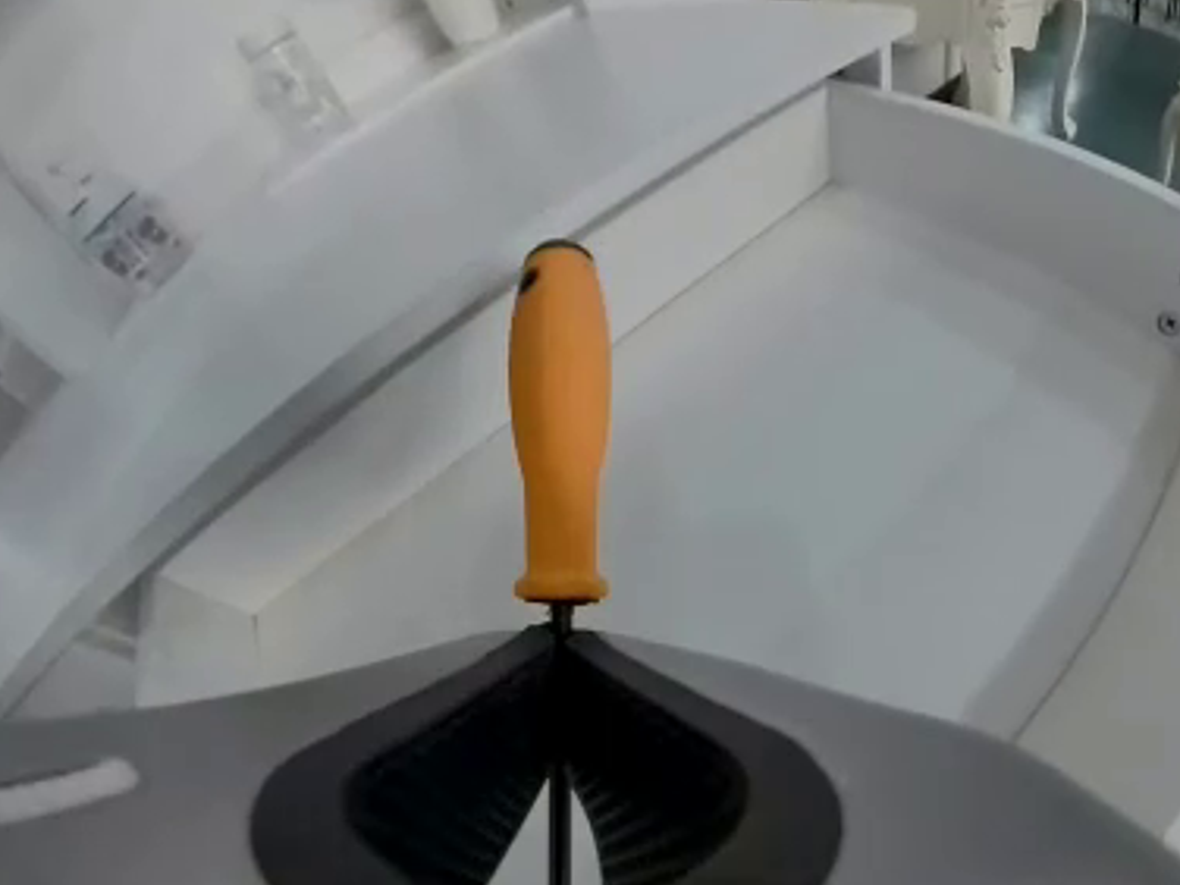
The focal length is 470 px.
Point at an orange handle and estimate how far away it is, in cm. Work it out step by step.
Pixel: (557, 359)
Endpoints: (513, 422), (607, 422)
Apparent size = 607 − 513 = 94 px
Real size ≈ 2.3 cm
Distance from the camera = focal length × real size ÷ apparent size = 470 × 2.3 ÷ 94 = 11.5 cm
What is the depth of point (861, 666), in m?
0.15
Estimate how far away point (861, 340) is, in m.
0.23
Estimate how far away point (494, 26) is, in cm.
47.7
